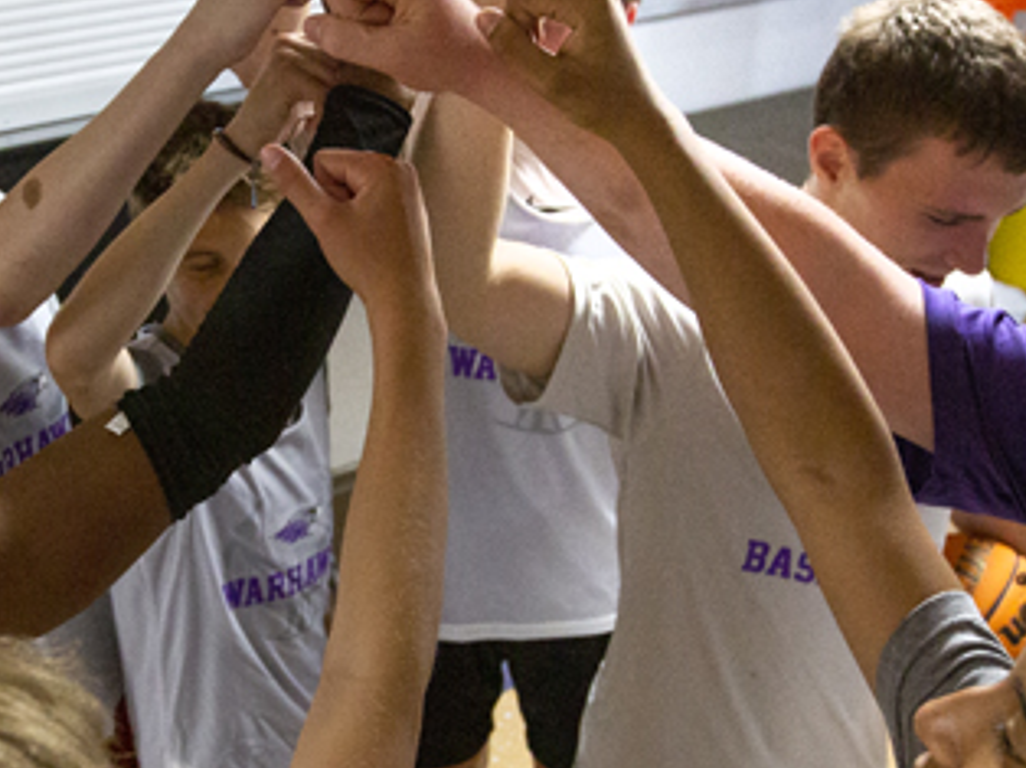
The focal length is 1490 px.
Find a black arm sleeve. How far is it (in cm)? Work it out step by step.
Pixel: (259, 334)
Endpoints: (168, 511), (383, 99)
Span in pixels = sqrt((383 - 168)**2 + (511 - 99)**2) = 465 px
True span ~ 30.8 cm
Depth = focal length * true span / span in pixels = 1490 * 30.8 / 465 = 98.7 cm
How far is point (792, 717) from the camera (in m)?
1.22
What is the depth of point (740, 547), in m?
1.18
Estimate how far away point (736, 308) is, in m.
0.91
